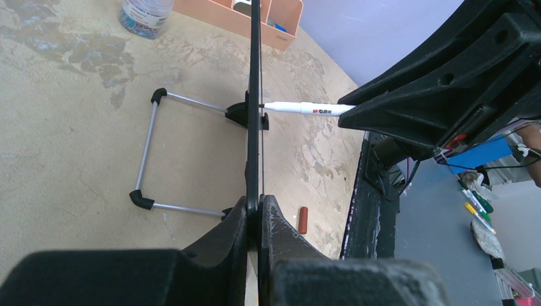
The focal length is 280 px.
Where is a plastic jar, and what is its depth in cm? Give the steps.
Location: (145, 14)
Edge pixels: (118, 19), (166, 19)
Span in pixels = 166 - 118 = 48 px
Actual span ≈ 6.1 cm
Depth = focal length × actual span / span in pixels = 280 × 6.1 / 48 = 35.6 cm
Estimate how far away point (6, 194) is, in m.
0.22
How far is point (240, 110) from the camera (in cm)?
40.3
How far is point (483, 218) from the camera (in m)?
0.85
